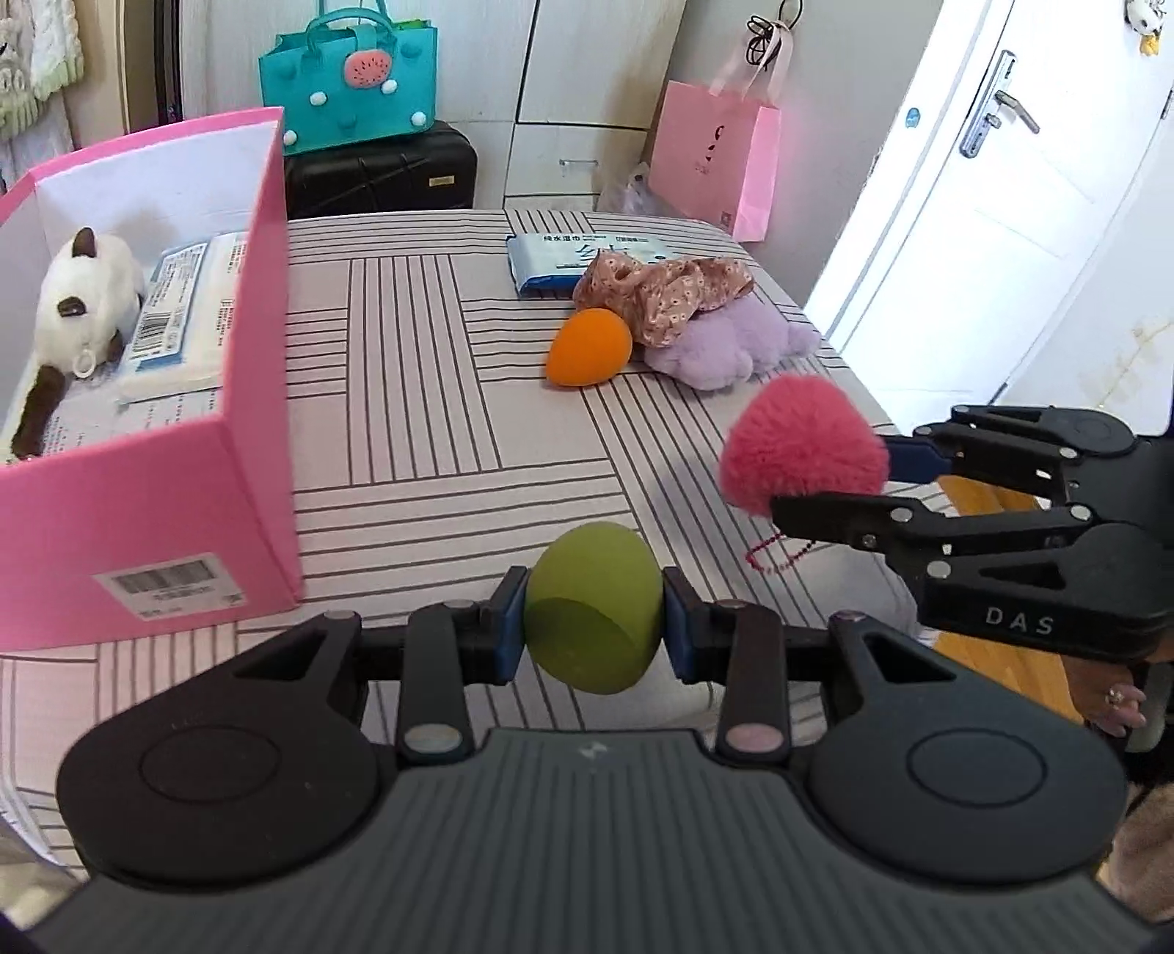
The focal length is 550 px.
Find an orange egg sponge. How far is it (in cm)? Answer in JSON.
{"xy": [593, 346], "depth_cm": 28.8}
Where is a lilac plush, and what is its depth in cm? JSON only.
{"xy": [743, 339], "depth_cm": 31.5}
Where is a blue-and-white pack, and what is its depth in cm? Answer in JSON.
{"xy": [544, 263], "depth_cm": 35.4}
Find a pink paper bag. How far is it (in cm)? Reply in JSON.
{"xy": [715, 150], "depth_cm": 88.9}
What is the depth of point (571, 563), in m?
0.131
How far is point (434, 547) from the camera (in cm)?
22.2
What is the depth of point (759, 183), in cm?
84.4
